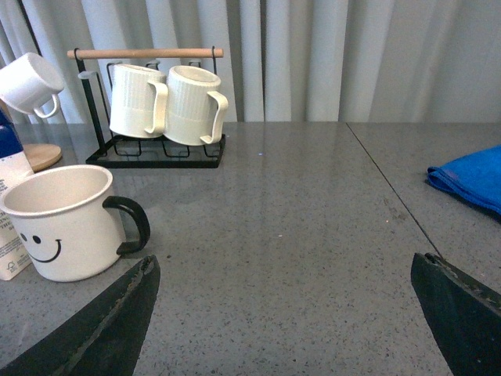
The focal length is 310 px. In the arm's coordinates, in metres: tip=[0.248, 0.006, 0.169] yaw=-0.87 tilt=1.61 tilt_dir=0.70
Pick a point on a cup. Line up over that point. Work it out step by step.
Cup: pixel (65, 222)
Where the gripper would land: below the image
Error right in the image ~ -0.171 m
Error up in the image ~ 0.144 m
Image right, in the arm's axes = (cos(yaw), sin(yaw)) = (cos(-0.87), sin(-0.87)) = (0.645, -0.764)
Image up, in the arm's axes = (-sin(yaw), cos(yaw)) = (0.764, 0.645)
Move = error right * image right + error up * image up = -0.171 * (0.645, -0.764) + 0.144 * (0.764, 0.645) = (0.000, 0.224) m
Goal = tip + move = (0.248, 0.006) + (0.000, 0.224) = (0.248, 0.230) m
Length of the move = sqrt(0.000**2 + 0.224**2) = 0.224 m
Lined up already (within 0.02 m)? 0.224 >= 0.02, so no
